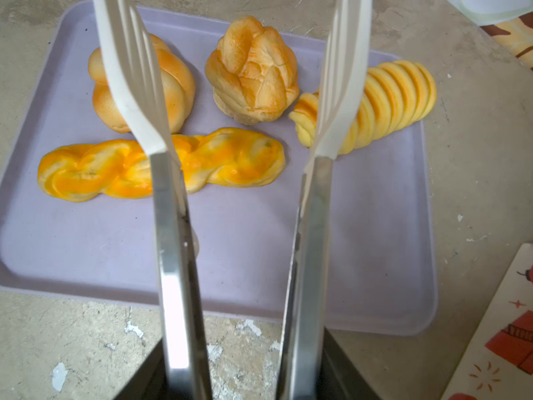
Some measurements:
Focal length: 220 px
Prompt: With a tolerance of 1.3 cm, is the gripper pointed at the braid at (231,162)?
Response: No

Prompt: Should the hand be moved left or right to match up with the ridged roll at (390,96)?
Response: right

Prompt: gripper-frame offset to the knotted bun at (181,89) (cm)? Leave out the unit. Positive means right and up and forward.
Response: (-5.7, 8.0, 15.1)

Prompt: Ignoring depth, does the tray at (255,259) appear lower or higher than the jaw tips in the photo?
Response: Higher

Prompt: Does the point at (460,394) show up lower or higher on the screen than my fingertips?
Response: Lower

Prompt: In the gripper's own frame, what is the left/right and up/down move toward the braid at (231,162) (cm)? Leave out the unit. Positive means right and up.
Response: (-1.3, 2.9)

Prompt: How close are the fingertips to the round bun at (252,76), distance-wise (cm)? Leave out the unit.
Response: 18.3

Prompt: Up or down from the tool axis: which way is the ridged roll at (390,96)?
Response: up

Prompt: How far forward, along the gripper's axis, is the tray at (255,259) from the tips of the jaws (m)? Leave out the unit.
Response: 0.094

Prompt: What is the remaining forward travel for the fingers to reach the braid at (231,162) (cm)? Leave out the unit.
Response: 12.0

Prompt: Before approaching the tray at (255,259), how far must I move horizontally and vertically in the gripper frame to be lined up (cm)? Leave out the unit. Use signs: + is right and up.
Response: (0.8, -4.6)

